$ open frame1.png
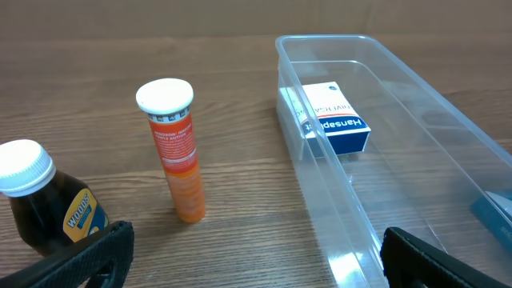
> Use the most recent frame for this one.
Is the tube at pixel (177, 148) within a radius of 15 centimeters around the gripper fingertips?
Yes
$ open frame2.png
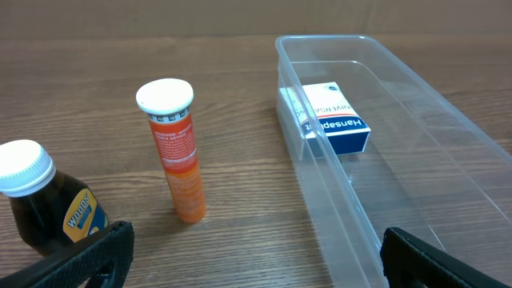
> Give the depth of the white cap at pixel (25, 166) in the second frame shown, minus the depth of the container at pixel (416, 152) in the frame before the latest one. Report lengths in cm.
-13.1 centimeters
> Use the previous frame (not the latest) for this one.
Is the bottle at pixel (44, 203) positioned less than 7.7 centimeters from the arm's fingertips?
No
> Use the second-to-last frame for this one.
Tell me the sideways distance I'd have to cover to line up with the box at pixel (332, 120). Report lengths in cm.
Right: 8.4 centimeters
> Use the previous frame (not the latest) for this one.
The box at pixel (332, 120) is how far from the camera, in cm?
29.0 centimeters
